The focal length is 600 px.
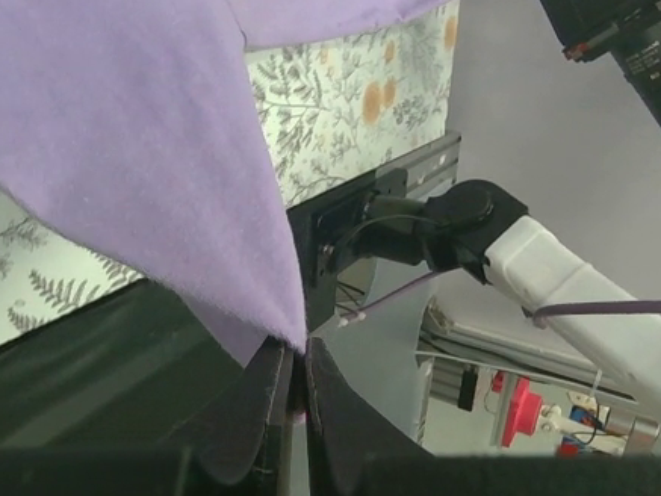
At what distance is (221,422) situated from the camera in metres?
0.085

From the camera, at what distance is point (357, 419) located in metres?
0.088

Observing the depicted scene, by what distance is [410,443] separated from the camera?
0.077 m

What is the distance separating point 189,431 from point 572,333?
0.441m

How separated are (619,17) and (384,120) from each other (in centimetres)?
21.6

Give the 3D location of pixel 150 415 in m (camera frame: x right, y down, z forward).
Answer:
(-0.114, 0.106, 0.366)

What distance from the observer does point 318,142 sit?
0.487 metres

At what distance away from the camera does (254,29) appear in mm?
371

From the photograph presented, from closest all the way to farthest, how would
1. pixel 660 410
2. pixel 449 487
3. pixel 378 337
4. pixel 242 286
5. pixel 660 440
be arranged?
pixel 449 487, pixel 242 286, pixel 660 410, pixel 378 337, pixel 660 440

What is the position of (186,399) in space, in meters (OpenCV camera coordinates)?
(-0.098, 0.104, 0.397)

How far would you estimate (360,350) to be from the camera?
675 mm

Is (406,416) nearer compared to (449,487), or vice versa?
(449,487)

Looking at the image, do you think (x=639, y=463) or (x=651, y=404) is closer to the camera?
(x=639, y=463)

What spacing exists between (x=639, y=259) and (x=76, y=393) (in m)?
0.713

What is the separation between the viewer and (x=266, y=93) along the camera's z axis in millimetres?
408

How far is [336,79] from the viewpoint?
0.491m

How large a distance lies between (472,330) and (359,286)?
0.320 metres
